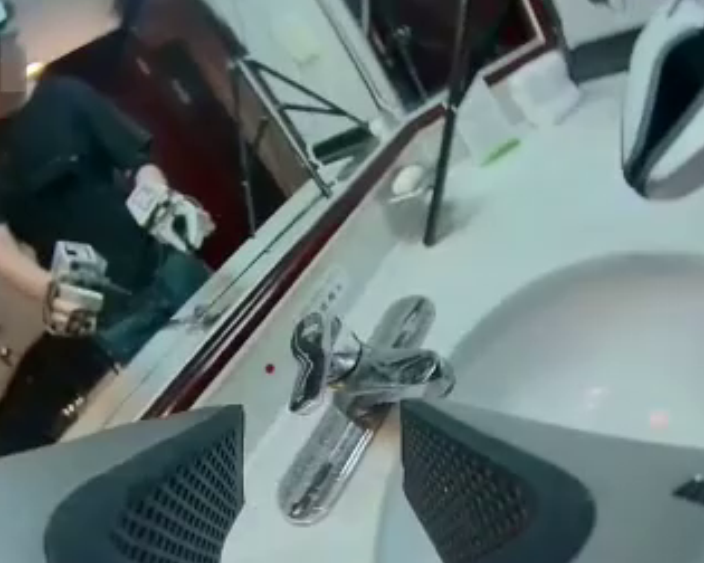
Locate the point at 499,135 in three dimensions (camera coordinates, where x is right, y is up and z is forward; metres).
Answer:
(0.268, 0.255, 0.544)

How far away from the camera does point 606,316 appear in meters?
0.286

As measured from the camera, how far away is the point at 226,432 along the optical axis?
0.102 meters

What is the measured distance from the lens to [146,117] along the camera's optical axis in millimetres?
1454

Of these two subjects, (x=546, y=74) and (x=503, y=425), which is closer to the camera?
(x=503, y=425)

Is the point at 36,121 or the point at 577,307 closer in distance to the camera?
the point at 577,307

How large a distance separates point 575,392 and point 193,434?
29.2 centimetres

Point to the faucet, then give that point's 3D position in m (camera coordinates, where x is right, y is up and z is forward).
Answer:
(360, 378), at (0.008, -0.080, 0.275)

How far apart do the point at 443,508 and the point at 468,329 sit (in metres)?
0.259

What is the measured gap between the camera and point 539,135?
0.537m

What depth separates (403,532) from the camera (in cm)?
22.9

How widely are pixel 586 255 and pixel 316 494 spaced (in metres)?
0.349

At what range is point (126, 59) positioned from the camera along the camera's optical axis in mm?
1323

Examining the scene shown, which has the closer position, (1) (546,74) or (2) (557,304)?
(2) (557,304)

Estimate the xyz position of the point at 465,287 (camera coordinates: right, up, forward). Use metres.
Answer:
(0.132, -0.008, 0.384)

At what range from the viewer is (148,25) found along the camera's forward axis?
1302 mm

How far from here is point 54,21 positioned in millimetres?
976

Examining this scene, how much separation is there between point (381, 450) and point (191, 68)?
2.140 metres
